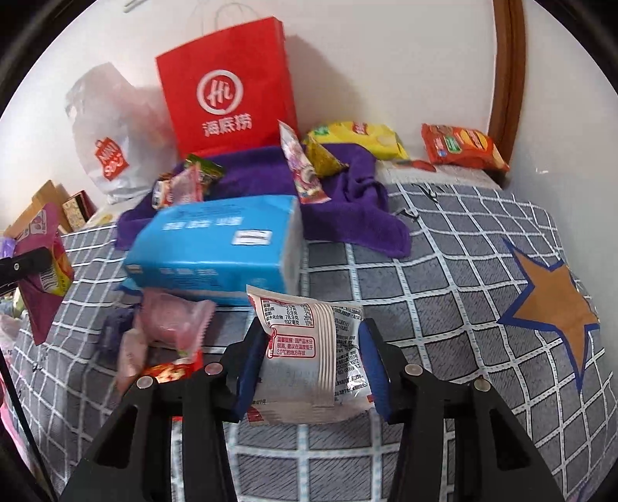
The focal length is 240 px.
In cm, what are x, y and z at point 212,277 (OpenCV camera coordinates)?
(-6.9, 1.8, 16.1)

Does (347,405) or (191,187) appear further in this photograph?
(191,187)

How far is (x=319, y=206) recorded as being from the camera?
221 millimetres

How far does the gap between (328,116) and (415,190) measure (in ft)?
0.89

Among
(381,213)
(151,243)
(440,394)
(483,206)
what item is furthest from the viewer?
(483,206)

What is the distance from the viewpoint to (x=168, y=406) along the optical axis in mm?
58

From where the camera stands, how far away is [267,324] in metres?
0.10

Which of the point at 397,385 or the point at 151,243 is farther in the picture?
the point at 151,243

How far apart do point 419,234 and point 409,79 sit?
0.37m

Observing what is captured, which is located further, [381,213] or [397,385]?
[381,213]

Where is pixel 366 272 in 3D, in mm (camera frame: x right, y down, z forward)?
(50, 19, 205)

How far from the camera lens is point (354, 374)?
0.321 feet

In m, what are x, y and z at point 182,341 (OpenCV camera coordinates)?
(-0.097, 0.067, 0.154)

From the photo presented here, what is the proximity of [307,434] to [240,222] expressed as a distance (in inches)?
6.02

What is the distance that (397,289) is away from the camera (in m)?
0.19

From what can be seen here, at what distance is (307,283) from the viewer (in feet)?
0.66

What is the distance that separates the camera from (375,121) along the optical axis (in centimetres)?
44.1

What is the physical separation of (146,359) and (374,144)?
0.43m

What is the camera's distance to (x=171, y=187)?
0.26 meters

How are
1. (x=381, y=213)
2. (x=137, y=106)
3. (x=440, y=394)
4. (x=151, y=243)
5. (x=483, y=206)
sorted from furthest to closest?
(x=137, y=106)
(x=483, y=206)
(x=381, y=213)
(x=151, y=243)
(x=440, y=394)

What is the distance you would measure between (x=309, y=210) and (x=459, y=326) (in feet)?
0.54

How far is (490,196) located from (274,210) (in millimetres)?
317

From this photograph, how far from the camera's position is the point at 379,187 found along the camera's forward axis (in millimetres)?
243
